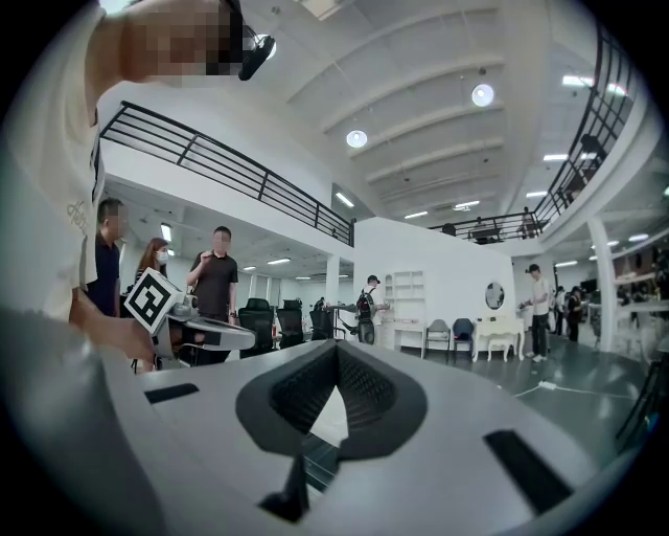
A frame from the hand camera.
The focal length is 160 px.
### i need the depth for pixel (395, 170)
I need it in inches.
about 210in

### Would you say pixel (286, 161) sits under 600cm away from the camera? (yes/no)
yes

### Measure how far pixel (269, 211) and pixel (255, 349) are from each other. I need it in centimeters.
about 225cm

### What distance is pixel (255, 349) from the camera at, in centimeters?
about 184cm

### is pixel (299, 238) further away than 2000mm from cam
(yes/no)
yes

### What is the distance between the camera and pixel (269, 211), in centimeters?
about 266cm

